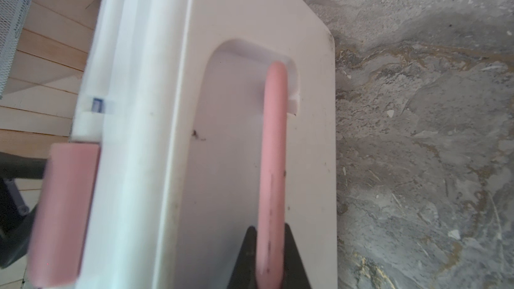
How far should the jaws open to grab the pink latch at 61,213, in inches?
Something like 0.7 in.
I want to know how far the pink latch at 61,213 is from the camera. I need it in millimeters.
The depth is 71 mm.
